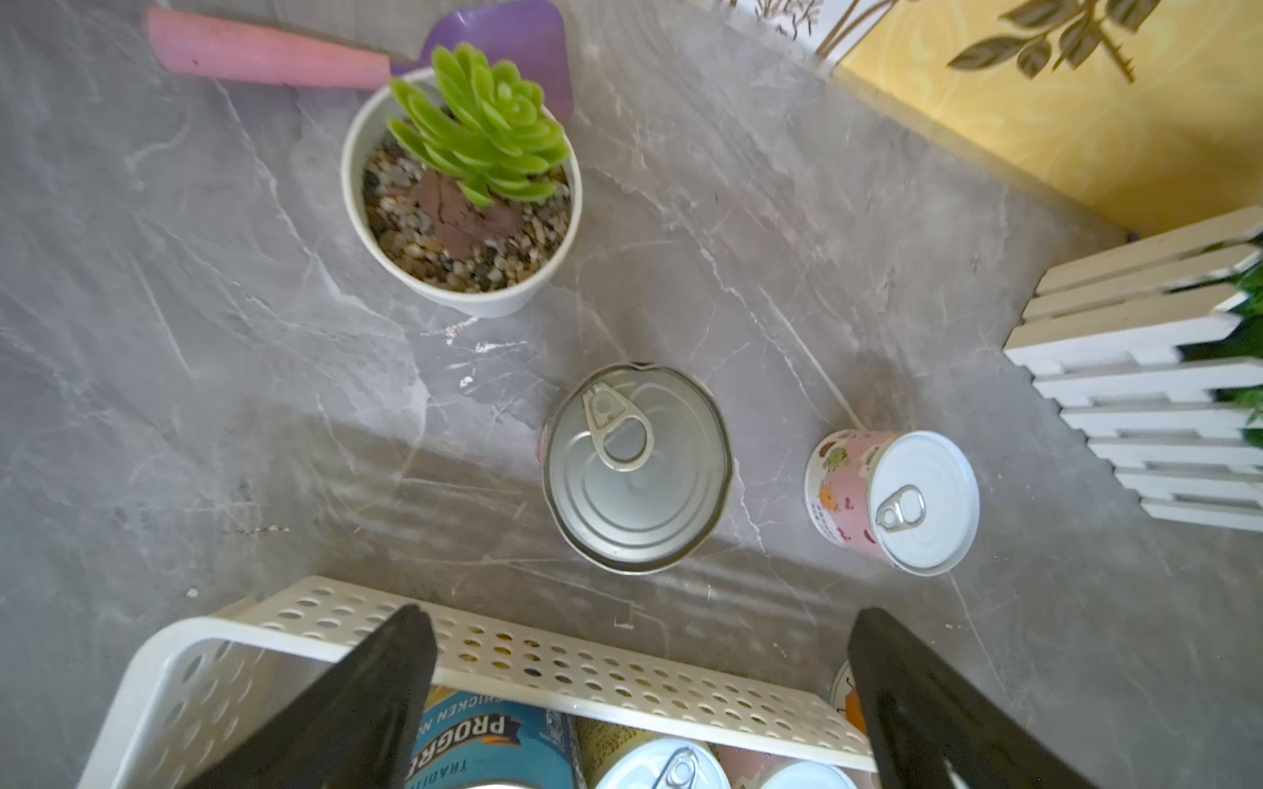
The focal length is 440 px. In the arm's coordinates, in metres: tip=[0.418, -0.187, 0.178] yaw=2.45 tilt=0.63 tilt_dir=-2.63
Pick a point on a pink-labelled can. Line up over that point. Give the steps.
Pink-labelled can: at (892, 486)
Going straight down, the gripper lands at: (587, 551)
Gap right in the image ≈ 0.179 m
Gap up in the image ≈ 0.012 m
Image right, in the arm's axes = (cos(yaw), sin(yaw)) = (cos(2.45), sin(2.45)) = (-0.770, 0.638)
Image up, in the arm's axes = (-sin(yaw), cos(yaw)) = (-0.638, -0.770)
Move = gap right × image right + gap up × image up = 0.179 × (-0.770, 0.638) + 0.012 × (-0.638, -0.770) = (-0.145, 0.105) m
Target = tip + move = (0.418, -0.187) + (-0.145, 0.105) = (0.273, -0.082) m
Length of the move = √((-0.145)² + 0.105²) = 0.179 m
Lined up to begin with (within 0.02 m)? 0.179 ≥ 0.02, so no
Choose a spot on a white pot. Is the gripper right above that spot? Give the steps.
White pot: at (484, 305)
Going straight down, the gripper lands at: (587, 551)
Gap right in the image ≈ -0.041 m
Gap up in the image ≈ 0.091 m
Image right, in the arm's axes = (cos(yaw), sin(yaw)) = (cos(2.45), sin(2.45)) = (-0.770, 0.638)
Image up, in the arm's axes = (-sin(yaw), cos(yaw)) = (-0.638, -0.770)
Move = gap right × image right + gap up × image up = -0.041 × (-0.770, 0.638) + 0.091 × (-0.638, -0.770) = (-0.026, -0.096) m
Target = tip + move = (0.418, -0.187) + (-0.026, -0.096) = (0.392, -0.283) m
Length of the move = √((-0.026)² + (-0.096)²) = 0.099 m
Lined up (within 0.02 m)? 0.099 ≥ 0.02, so no
